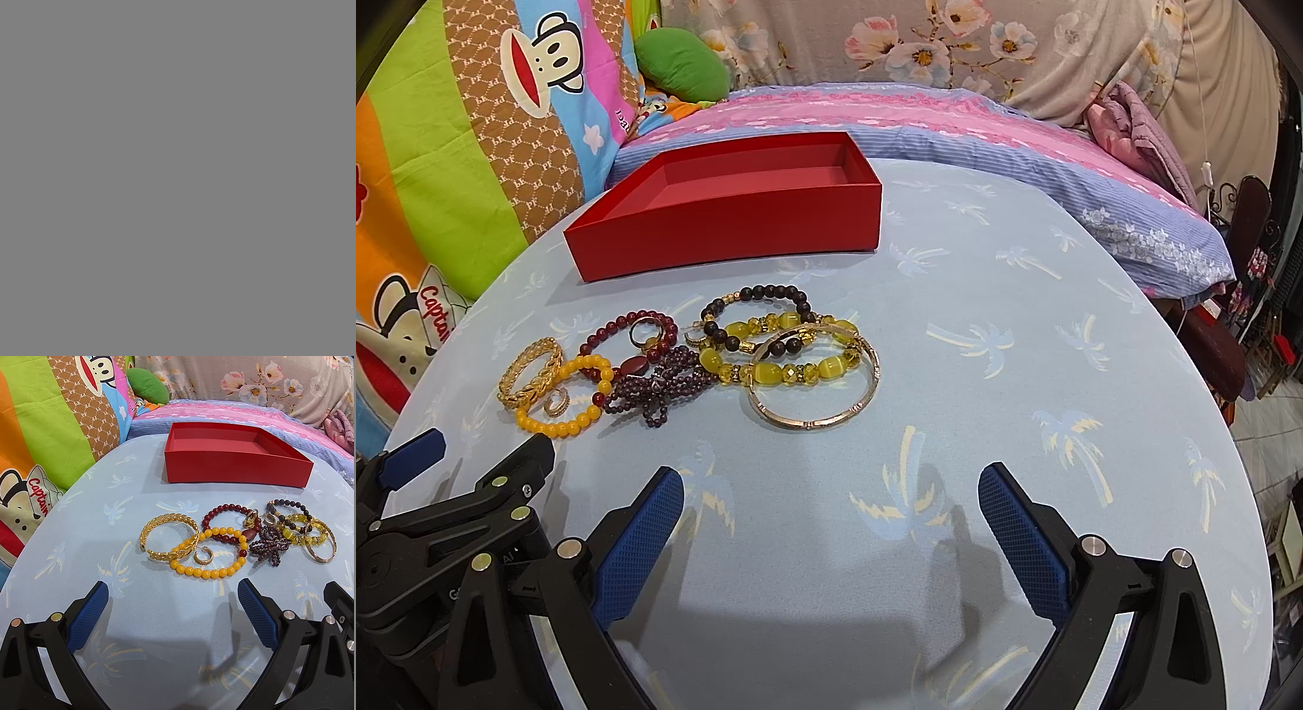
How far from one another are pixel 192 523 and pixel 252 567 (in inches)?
2.89

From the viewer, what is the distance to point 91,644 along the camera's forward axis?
9.8cm

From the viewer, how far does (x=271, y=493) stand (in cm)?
21.4

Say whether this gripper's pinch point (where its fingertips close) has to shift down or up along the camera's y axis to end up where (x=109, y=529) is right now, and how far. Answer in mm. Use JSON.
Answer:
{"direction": "up", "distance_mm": 38}

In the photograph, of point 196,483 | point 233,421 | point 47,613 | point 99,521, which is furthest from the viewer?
point 233,421

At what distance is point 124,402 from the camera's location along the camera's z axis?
1.412 feet

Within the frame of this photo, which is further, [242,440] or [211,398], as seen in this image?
[211,398]

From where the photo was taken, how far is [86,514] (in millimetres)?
204

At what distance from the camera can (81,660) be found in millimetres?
86

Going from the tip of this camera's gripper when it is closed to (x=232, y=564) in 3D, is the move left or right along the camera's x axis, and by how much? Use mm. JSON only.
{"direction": "right", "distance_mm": 55}

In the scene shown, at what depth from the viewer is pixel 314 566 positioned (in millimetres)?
131

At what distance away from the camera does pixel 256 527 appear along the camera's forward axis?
167mm

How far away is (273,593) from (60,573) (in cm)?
20.9

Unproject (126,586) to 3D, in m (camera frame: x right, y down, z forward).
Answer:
(-0.043, 0.047, 0.135)

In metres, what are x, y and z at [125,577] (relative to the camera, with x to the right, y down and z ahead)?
(-0.046, 0.040, 0.141)

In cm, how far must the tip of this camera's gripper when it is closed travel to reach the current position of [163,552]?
3.3

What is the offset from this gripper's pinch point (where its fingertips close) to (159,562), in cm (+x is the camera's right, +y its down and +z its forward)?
(-1.1, -0.8, 2.0)

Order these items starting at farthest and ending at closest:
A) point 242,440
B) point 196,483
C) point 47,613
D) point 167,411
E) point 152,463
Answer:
point 167,411 > point 242,440 > point 152,463 > point 196,483 > point 47,613

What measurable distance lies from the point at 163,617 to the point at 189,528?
9.5 cm

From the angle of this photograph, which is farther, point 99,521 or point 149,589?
point 99,521

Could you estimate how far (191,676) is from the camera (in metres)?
0.083

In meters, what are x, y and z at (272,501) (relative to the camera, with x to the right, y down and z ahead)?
(0.128, -0.042, 0.196)

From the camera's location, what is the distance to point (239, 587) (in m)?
0.111

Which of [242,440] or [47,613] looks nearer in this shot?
[47,613]

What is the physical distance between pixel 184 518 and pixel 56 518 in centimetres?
19.0

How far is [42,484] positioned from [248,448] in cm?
46.4

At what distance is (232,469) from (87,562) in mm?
216
